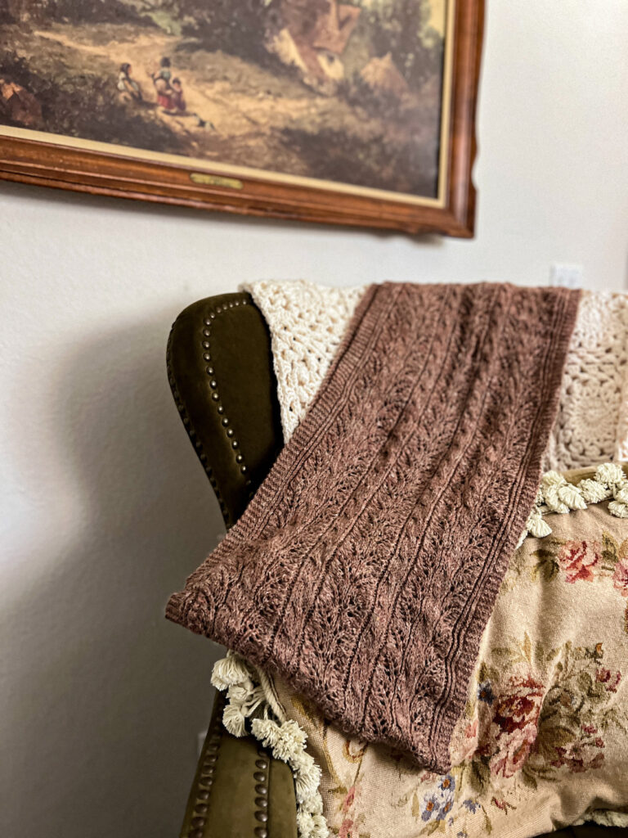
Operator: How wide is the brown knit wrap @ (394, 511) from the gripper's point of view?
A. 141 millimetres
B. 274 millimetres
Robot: B
